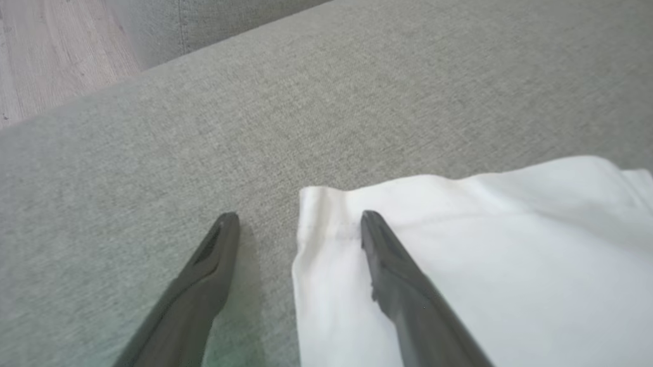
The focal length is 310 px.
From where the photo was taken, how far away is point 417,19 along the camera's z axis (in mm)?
163

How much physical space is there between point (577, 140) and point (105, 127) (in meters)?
0.190

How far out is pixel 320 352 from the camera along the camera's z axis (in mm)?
81

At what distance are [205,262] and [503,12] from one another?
0.186 m

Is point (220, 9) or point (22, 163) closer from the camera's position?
point (22, 163)

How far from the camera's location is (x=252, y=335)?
8.5 cm

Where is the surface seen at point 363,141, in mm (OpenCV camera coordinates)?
(14, -16, 120)

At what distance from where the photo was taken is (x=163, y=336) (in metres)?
0.059

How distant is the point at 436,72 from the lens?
0.141 meters

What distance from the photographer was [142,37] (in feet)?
0.957

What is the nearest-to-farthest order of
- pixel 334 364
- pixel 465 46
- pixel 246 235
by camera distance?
pixel 334 364 < pixel 246 235 < pixel 465 46

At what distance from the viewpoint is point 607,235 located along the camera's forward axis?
0.102 meters

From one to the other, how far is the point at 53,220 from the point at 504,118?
173 millimetres

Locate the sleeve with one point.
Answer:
[495, 239]

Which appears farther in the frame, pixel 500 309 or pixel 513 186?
pixel 513 186

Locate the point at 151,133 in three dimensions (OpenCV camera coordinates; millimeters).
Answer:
(-71, -21, 120)

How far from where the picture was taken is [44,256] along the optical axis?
92 millimetres

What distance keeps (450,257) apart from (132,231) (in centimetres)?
10.4
